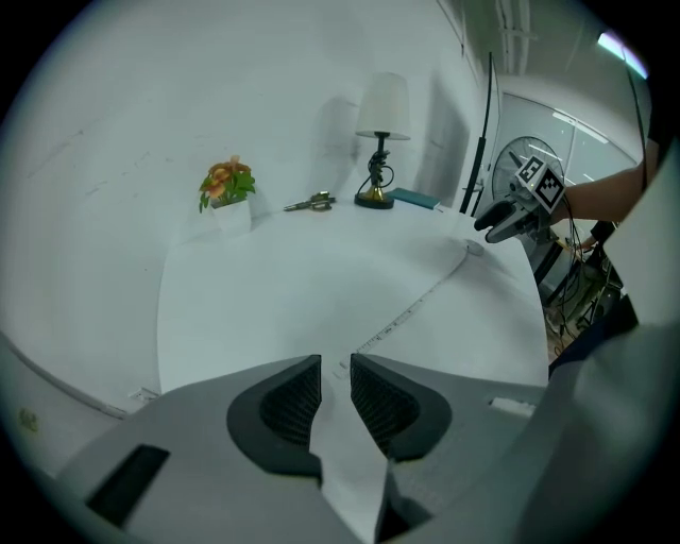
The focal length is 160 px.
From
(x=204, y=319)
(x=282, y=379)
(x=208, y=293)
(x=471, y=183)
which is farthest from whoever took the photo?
(x=471, y=183)

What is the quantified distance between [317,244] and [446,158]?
1482 mm

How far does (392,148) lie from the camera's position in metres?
0.585

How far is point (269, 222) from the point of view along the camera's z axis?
0.356 m

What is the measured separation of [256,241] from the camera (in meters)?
0.285

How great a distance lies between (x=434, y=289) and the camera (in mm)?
207

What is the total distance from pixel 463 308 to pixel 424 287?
6.1 cm

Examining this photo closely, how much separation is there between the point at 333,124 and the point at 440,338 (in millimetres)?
572

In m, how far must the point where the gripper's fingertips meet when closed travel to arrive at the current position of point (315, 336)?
0.051

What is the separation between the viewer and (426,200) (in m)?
0.594

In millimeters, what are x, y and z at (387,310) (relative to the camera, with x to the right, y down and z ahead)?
(54, 44, 177)

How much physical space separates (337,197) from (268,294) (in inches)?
18.15

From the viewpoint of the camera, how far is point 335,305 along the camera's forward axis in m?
0.180

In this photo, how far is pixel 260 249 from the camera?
263 mm

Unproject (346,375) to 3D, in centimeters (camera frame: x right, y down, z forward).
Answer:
(0.6, 8.7, 12.1)

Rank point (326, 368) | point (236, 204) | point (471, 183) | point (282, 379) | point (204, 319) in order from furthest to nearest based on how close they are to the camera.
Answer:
point (471, 183) → point (236, 204) → point (204, 319) → point (326, 368) → point (282, 379)

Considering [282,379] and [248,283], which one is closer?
[282,379]

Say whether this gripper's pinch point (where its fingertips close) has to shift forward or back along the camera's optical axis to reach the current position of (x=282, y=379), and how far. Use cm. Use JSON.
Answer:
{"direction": "back", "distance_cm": 4.5}

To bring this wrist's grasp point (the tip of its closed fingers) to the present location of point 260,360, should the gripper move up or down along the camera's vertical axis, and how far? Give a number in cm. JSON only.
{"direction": "down", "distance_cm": 2.6}

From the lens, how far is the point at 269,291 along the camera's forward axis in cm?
18.9

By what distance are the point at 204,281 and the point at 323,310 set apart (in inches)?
7.15

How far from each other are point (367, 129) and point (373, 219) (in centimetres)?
24.9

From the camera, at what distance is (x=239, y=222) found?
28.9 centimetres

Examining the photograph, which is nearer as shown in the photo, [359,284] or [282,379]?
[282,379]

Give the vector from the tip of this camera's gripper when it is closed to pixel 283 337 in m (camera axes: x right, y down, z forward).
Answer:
(-0.063, 0.010, 0.034)

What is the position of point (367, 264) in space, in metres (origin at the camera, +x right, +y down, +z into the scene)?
(0.042, -0.012, 0.245)

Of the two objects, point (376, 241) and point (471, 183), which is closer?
point (376, 241)
